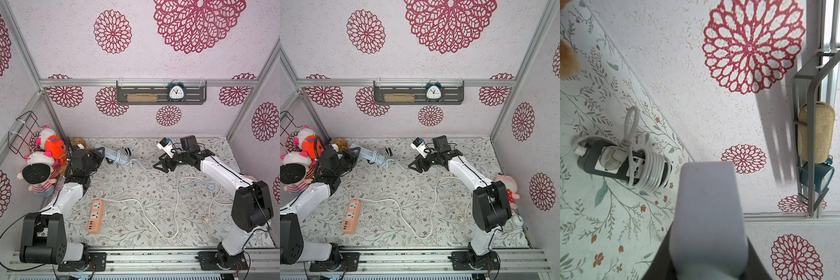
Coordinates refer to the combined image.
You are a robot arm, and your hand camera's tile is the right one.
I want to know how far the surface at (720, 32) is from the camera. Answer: The camera is 31.5 cm from the surface at (720, 32).
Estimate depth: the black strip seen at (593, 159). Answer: The depth is 23.3 cm.
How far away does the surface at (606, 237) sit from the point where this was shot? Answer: I'd estimate 26.1 cm.
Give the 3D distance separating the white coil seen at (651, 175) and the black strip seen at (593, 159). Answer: About 8.9 cm apart.
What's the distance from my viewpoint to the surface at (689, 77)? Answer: The camera is 39.4 cm from the surface at (689, 77).
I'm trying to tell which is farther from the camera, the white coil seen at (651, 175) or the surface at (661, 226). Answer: The surface at (661, 226).
